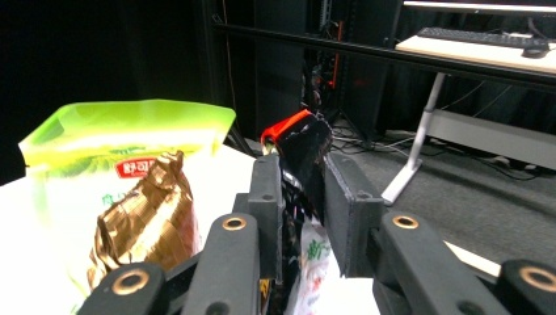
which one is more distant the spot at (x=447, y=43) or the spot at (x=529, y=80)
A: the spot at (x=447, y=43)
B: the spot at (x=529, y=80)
A: the spot at (x=447, y=43)
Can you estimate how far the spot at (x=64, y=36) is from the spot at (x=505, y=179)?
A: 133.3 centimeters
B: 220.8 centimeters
B: 220.8 centimeters
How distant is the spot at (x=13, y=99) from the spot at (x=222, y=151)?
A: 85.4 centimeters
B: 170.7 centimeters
A: 85.4 centimeters
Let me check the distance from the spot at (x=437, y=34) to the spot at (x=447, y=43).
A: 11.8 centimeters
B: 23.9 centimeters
A: 11.8 centimeters
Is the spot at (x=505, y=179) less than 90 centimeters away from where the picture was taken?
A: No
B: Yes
A: No
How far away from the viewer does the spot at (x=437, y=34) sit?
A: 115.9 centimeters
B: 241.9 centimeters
A: 115.9 centimeters
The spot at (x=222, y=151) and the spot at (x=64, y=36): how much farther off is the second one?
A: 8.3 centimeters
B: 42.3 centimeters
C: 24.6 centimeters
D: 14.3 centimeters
B: 42.3 centimeters
